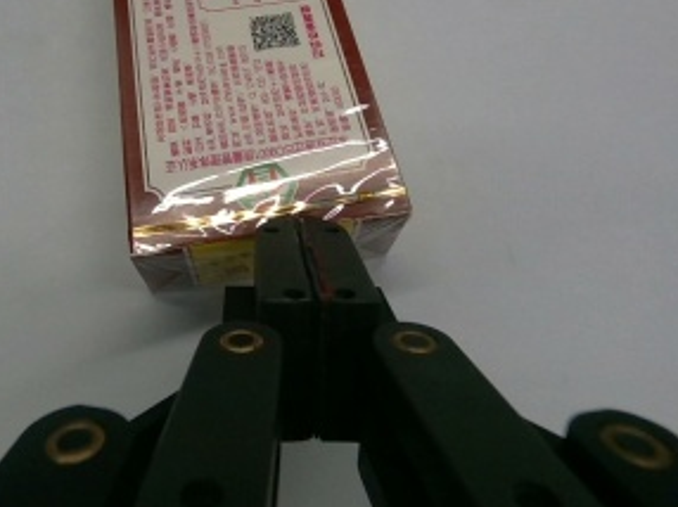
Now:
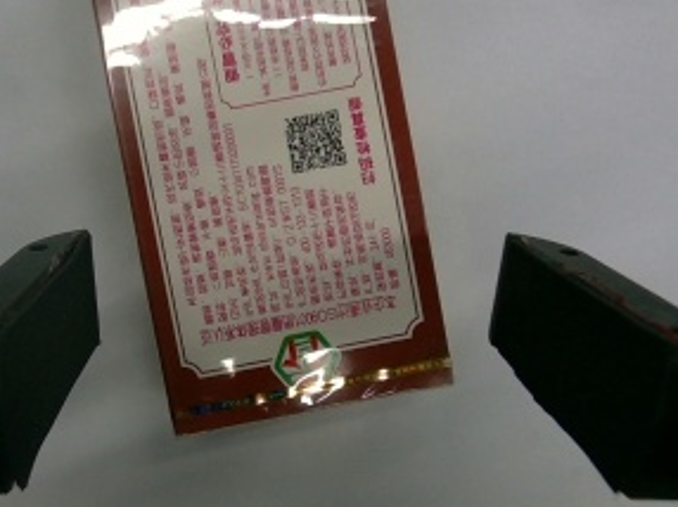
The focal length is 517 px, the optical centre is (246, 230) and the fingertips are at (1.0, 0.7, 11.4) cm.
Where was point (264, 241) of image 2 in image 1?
[229, 95]
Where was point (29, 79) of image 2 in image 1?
[53, 39]
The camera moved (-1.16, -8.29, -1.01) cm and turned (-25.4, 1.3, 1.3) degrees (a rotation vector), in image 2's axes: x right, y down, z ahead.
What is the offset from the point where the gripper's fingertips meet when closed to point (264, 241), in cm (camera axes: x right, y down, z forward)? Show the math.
In image 1: (229, 95)
Lens distortion: small
With the camera's turn undone = (229, 95) rotated by (25.4, -1.3, -1.3) degrees = (204, -204)
Shift in y = -204 - 241 = -445 px
Pixels from centre = -204 - 230 = -434 px
Depth = (focal length * move down - pixels from centre * move ahead) / shift = (517 * (-8.29) - (-434) * (-1.01)) / (-445) = (-4285.93 - 438.34) / (-445) = -4724.27 / (-445) = 10.6 cm
Right of the camera = (x - centre x) * depth / focal length = (264 - 246) * 10.6 / 517 = 0.4 cm
Down from the camera = (y - centre y) * depth / focal length = (241 - 230) * 10.6 / 517 = 0.2 cm
Offset = (right, down, depth) - fingertips = (0.4, 0.2, 10.6) - (1.0, 0.7, 11.4) = (-0.6, -0.5, -0.8) cm
If I closed now, would that point be between the fingertips? yes
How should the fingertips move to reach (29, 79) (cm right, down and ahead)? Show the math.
In image 1: (53, 39)
Lens distortion: small
With the camera's turn undone = (53, 39) rotated by (25.4, -1.3, -1.3) degrees = (-39, -297)
Shift in y = -297 - 79 = -376 px
Pixels from centre = -297 - 230 = -527 px
Depth = (focal length * move down - pixels from centre * move ahead) / shift = (517 * (-8.29) - (-527) * (-1.01)) / (-376) = (-4285.93 - 532.27) / (-376) = -4818.2 / (-376) = 12.8 cm
Right of the camera = (x - centre x) * depth / focal length = (29 - 246) * 12.8 / 517 = -5.4 cm
Down from the camera = (y - centre y) * depth / focal length = (79 - 230) * 12.8 / 517 = -3.7 cm
Offset = (right, down, depth) - fingertips = (-5.4, -3.7, 12.8) - (1.0, 0.7, 11.4) = (-6.4, -4.4, 1.4) cm
If I closed now, would that point be between the fingertips? no
